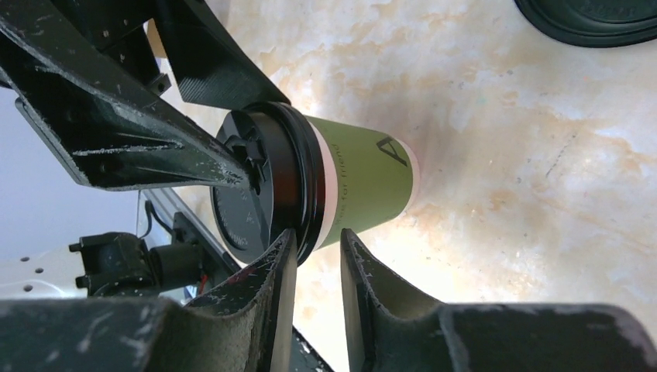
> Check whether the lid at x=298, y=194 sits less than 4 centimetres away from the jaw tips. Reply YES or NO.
YES
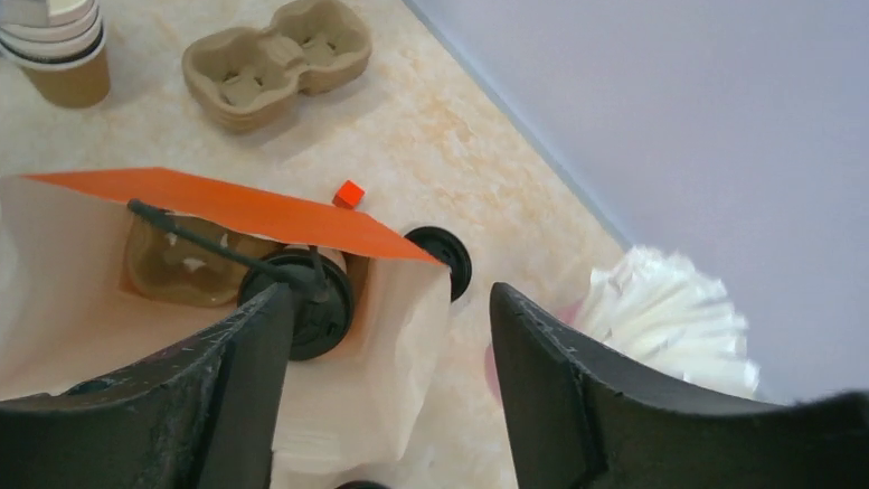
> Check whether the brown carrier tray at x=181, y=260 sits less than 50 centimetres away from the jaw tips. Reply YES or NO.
YES
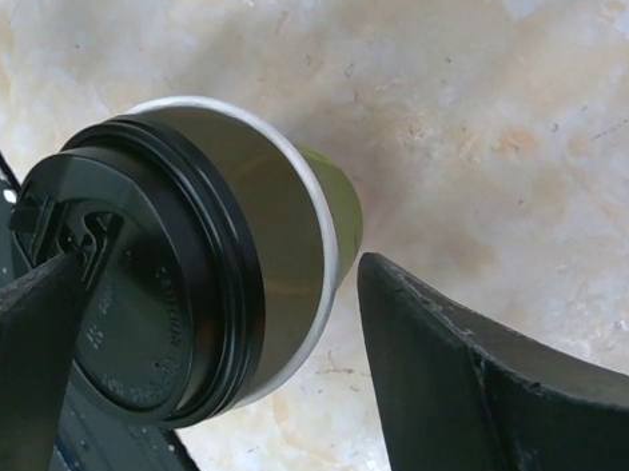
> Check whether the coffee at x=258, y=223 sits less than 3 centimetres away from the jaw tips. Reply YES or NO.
YES
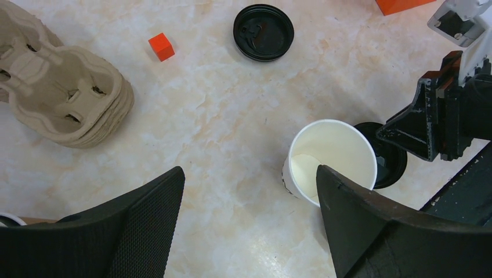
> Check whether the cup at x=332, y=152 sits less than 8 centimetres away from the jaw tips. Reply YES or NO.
NO
